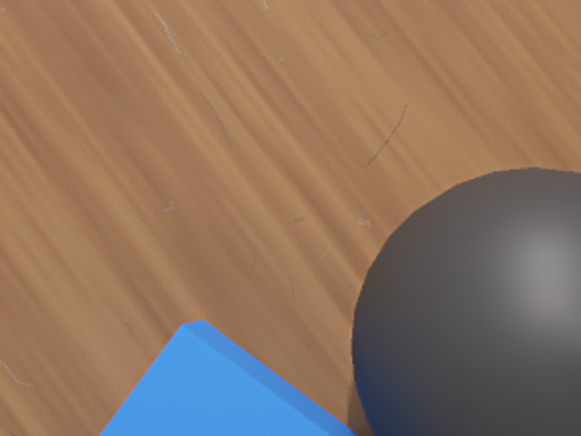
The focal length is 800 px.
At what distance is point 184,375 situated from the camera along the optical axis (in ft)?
0.436

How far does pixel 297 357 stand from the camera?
0.180 metres

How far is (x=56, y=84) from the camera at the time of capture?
0.606ft

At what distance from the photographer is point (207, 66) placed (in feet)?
0.611

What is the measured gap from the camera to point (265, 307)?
181 mm

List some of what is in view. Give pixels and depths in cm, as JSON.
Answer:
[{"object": "ball", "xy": [546, 357], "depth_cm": 11.6}]

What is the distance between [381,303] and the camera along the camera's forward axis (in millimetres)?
136

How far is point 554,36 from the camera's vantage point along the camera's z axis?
7.47 inches
